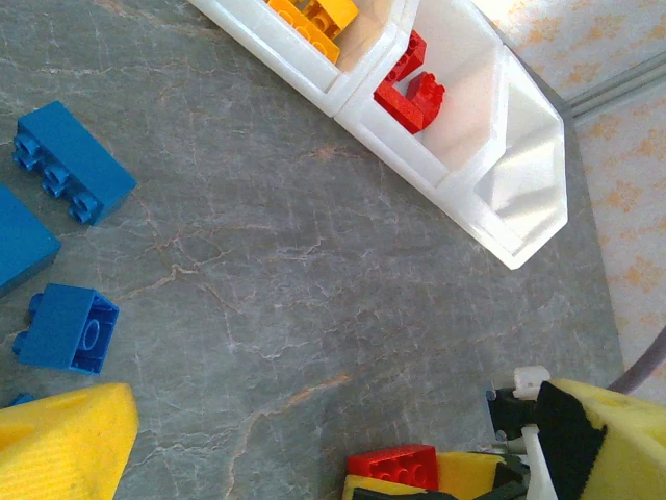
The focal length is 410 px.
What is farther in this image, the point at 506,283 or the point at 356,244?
the point at 506,283

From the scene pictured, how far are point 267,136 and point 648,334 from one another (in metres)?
0.64

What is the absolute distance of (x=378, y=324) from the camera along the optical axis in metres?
0.31

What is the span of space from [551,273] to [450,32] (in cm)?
31.7

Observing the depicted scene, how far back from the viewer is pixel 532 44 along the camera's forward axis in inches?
26.21

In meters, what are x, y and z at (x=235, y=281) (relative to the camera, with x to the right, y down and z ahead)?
(-0.055, 0.018, 0.245)

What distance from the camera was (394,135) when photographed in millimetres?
311

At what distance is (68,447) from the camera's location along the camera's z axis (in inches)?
2.87

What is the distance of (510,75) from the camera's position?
40.7 centimetres

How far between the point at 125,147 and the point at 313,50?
0.448 ft

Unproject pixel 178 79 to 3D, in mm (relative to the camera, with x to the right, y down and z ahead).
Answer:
(-94, -107, 255)

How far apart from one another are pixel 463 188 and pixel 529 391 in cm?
19.0

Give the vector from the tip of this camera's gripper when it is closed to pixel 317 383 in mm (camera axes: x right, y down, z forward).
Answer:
(-8, 50, 169)

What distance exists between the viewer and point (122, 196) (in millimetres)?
188

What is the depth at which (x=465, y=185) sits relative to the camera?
34.2cm

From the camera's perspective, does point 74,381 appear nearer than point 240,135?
Yes

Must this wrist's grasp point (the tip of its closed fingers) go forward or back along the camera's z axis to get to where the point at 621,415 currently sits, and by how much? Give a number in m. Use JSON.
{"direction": "back", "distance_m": 0.022}

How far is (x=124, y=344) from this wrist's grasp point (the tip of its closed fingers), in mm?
147

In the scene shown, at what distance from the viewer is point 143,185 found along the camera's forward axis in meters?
0.23

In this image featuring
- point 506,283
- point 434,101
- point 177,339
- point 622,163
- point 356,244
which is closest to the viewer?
point 177,339

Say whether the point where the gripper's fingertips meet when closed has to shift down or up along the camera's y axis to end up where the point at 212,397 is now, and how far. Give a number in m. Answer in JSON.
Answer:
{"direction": "down", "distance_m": 0.044}

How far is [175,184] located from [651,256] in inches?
28.15

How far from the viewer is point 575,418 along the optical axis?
0.259 feet

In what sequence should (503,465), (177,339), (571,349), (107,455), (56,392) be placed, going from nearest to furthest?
(107,455) → (56,392) → (177,339) → (503,465) → (571,349)

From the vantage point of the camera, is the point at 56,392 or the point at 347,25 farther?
the point at 347,25

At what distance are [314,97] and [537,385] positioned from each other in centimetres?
22.3

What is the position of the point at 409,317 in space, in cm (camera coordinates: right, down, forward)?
(6.6, 5.3, 33.1)
